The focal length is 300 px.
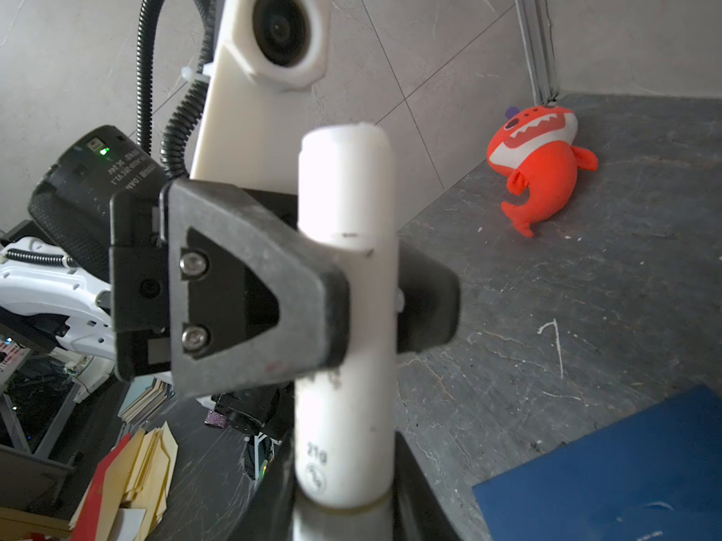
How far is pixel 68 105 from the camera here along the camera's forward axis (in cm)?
45.7

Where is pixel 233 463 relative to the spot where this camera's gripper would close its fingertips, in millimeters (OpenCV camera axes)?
(-208, 252, 401)

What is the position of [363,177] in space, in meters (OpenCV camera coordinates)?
(0.000, -0.018, 0.062)

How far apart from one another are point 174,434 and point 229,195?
0.739m

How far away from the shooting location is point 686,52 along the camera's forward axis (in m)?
0.469

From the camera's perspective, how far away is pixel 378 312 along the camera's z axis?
6.4cm

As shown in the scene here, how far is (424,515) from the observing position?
6.2 centimetres

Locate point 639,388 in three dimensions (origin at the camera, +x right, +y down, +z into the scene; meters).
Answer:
(0.260, 0.104, 0.298)

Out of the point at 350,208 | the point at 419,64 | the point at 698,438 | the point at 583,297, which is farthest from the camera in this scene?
the point at 419,64

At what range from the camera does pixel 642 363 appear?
1.010 ft

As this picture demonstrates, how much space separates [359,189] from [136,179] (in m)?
0.153

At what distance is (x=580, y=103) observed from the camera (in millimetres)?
603

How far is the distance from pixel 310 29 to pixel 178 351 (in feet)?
0.373

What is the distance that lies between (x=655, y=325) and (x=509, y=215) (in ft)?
0.695

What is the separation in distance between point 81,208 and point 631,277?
49.9cm

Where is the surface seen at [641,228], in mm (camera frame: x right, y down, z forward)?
(343, -48, 390)

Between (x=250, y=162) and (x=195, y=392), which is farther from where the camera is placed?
(x=250, y=162)

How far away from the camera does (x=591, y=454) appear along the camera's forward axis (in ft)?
0.934

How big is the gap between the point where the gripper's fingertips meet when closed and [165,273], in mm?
81

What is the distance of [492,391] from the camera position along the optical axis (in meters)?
0.361

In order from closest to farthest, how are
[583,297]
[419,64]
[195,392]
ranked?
[195,392], [583,297], [419,64]

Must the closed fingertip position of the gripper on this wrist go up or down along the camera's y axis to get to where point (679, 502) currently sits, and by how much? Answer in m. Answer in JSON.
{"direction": "down", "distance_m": 0.115}

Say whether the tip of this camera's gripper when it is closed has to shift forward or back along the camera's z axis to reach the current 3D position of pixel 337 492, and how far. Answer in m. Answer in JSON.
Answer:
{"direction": "back", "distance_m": 0.031}

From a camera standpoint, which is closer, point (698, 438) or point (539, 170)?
point (698, 438)

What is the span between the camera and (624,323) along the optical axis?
13.27 inches

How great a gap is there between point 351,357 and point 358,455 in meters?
0.020
